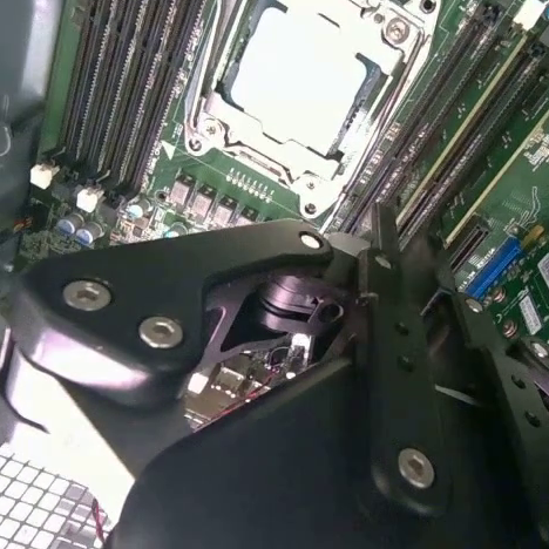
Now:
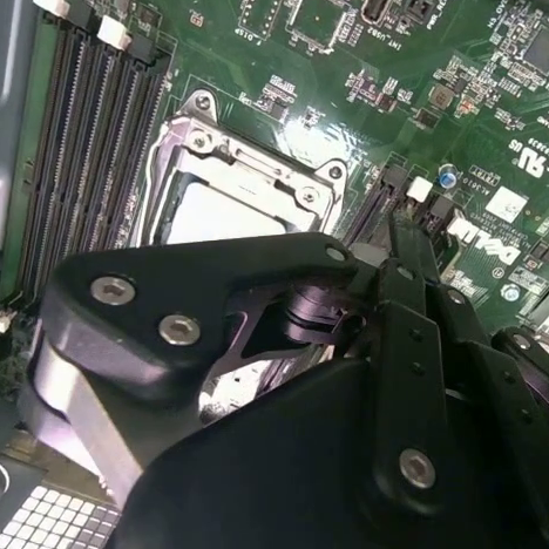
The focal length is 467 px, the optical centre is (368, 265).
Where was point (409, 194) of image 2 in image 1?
[518, 17]
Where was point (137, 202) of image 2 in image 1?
[202, 38]
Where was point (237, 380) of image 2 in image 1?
hidden
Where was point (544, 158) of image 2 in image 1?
out of view
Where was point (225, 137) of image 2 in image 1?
out of view
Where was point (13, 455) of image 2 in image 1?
hidden
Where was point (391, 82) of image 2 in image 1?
out of view
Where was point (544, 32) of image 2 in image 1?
out of view
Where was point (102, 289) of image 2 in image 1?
on the gripper
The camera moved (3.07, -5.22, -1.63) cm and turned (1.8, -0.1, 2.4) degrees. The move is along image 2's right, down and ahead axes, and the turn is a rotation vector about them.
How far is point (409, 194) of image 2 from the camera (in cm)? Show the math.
In image 1: (518, 17)
Lens distortion: small
Without the rotation = (518, 17) rotated by (-1.8, 0.1, -2.4) degrees = (506, 29)
Shift in y = 29 - 194 = -165 px
Pixels from centre = 29 - 265 = -236 px
Depth = (focal length * move down - pixels from centre * move ahead) / shift = (467 * (-5.22) - (-236) * (-1.63)) / (-165) = (-2437.74 - 384.68) / (-165) = -2822.42 / (-165) = 17.1 cm
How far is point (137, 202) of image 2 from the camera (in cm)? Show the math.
In image 1: (202, 38)
Lens distortion: small
Without the rotation = (202, 38) rotated by (-1.8, 0.1, -2.4) degrees = (196, 63)
Shift in y = 63 - 202 = -139 px
Pixels from centre = 63 - 265 = -202 px
Depth = (focal length * move down - pixels from centre * move ahead) / shift = (467 * (-5.22) - (-202) * (-1.63)) / (-139) = (-2437.74 - 329.26) / (-139) = -2767 / (-139) = 19.9 cm
